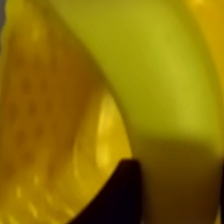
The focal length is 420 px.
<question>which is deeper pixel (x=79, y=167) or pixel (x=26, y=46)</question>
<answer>pixel (x=79, y=167)</answer>
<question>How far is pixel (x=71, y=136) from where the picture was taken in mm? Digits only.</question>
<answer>277</answer>
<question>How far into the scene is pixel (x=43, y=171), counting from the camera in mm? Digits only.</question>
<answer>246</answer>
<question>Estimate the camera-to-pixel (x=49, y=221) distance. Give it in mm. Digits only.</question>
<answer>240</answer>
